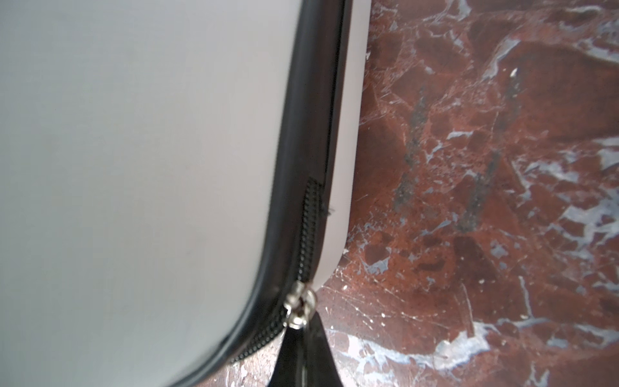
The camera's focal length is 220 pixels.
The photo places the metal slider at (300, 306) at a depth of 3.5 inches.
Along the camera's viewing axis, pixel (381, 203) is 6.5 inches out.
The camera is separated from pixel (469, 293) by 5.3 inches.
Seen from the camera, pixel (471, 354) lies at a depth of 5.1 inches.
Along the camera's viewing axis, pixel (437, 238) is 5.8 inches out.
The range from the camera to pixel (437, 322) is 5.4 inches.
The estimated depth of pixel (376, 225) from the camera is 6.4 inches.
